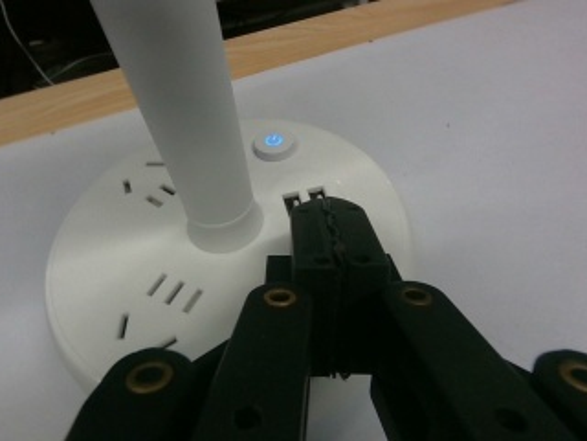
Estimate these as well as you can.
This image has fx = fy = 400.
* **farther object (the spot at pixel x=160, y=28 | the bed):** No bed in view
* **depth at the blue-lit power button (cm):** 14.8
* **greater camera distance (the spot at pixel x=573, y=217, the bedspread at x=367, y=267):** No bedspread visible
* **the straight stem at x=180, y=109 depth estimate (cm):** 8.6
